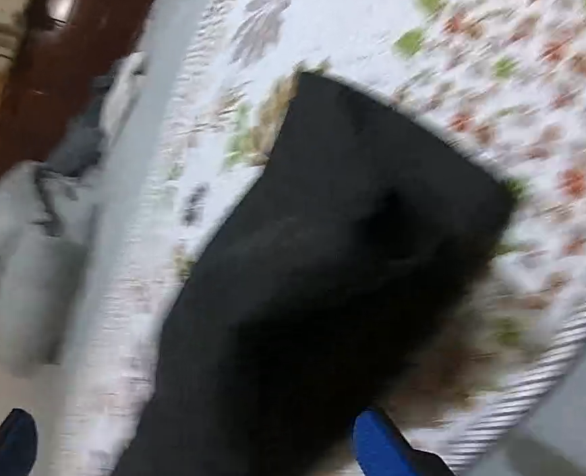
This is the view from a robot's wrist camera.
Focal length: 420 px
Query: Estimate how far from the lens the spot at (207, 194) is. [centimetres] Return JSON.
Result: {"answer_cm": 48.6}
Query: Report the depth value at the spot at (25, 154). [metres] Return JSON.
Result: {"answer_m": 1.773}
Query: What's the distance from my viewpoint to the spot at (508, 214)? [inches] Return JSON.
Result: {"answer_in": 6.3}
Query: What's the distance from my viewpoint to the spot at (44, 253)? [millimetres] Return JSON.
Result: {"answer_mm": 1199}
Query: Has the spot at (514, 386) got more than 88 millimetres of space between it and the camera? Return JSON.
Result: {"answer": true}
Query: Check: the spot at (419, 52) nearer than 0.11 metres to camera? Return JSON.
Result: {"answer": false}
